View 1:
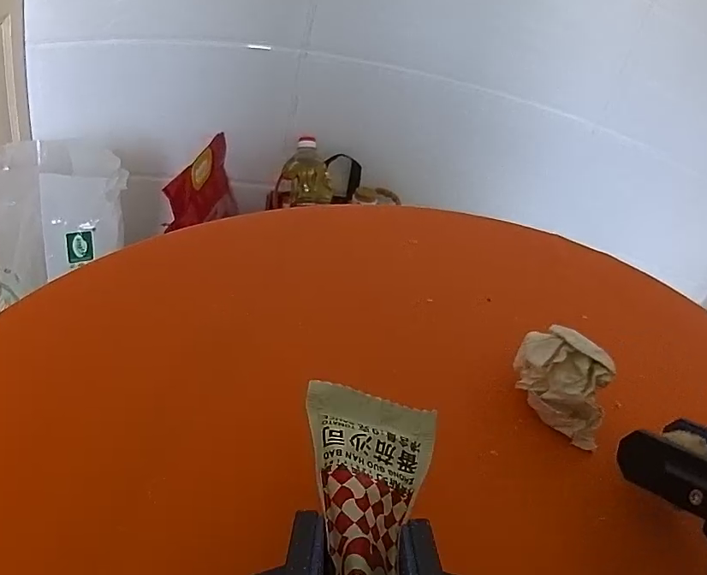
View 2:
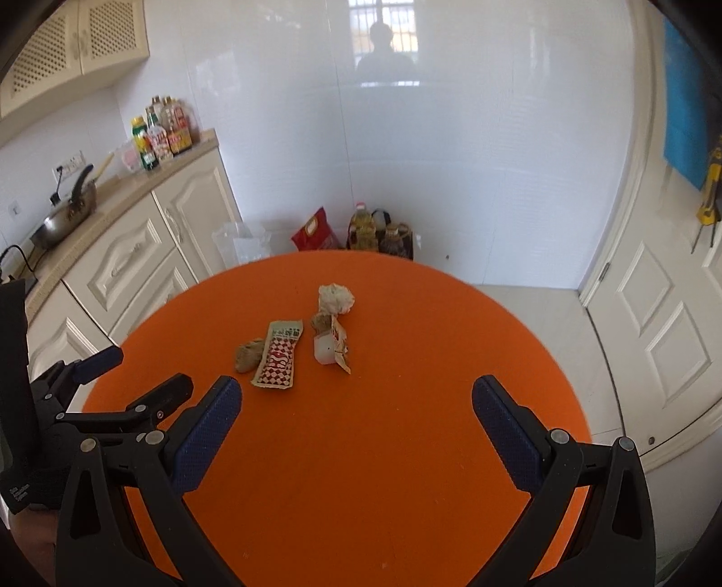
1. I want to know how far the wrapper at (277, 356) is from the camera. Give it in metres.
The wrapper at (277, 356) sits about 0.255 m away.
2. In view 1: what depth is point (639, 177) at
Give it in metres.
Close to 0.766 m.
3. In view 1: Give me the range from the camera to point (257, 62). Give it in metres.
Close to 0.795 m.
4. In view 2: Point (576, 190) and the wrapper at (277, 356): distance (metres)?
The distance is about 1.275 m.
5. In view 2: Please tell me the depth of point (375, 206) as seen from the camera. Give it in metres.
The depth is 1.097 m.
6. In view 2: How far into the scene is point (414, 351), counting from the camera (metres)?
It's about 0.253 m away.
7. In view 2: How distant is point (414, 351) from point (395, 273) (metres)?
About 0.112 m.
